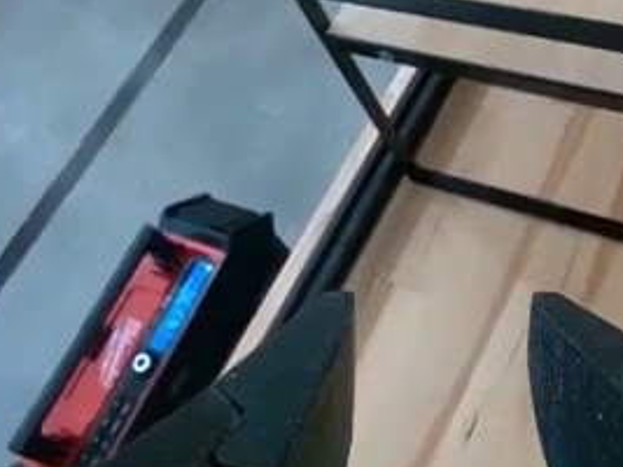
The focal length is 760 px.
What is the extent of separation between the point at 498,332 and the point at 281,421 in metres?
0.357

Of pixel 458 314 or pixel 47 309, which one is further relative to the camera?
pixel 47 309

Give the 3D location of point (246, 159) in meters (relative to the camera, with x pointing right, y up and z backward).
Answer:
(-0.143, 0.168, -1.726)

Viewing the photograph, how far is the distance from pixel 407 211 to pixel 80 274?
4.655 feet

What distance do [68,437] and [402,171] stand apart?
74.1 cm

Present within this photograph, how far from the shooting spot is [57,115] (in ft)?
6.815

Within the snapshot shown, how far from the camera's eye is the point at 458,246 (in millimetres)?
441

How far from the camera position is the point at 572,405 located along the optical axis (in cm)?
8.5

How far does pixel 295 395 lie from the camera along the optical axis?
74mm

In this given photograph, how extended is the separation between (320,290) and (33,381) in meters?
1.380

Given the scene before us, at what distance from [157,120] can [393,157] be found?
1.525 metres

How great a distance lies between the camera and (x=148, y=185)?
1812mm

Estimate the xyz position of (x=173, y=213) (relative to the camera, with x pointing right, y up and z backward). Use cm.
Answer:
(-20.2, 3.1, -115.5)

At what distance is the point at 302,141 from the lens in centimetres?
167.8

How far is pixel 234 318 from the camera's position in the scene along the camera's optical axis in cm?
113.5

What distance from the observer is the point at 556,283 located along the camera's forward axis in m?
0.406

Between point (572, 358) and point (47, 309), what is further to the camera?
point (47, 309)

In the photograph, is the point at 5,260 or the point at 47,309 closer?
the point at 47,309

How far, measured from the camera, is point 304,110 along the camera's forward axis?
1724 mm

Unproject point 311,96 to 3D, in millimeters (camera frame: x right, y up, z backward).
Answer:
(3, 315, -1737)

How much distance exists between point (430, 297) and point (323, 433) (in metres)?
0.363

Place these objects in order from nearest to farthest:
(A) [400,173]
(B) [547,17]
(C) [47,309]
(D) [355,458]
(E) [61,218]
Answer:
(B) [547,17]
(D) [355,458]
(A) [400,173]
(C) [47,309]
(E) [61,218]

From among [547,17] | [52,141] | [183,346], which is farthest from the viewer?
[52,141]
